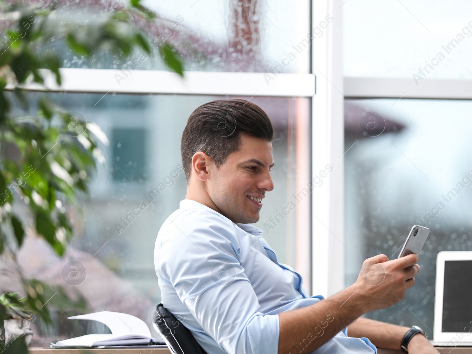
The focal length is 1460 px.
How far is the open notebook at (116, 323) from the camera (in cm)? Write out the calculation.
Edge pixels: (50, 345), (165, 343)
Physical span ≈ 26.9 cm
Span in pixels = √((165 - 50)² + (345 - 343)²) = 115 px
Depth = focal length × physical span / span in pixels = 1460 × 26.9 / 115 = 341.5 cm
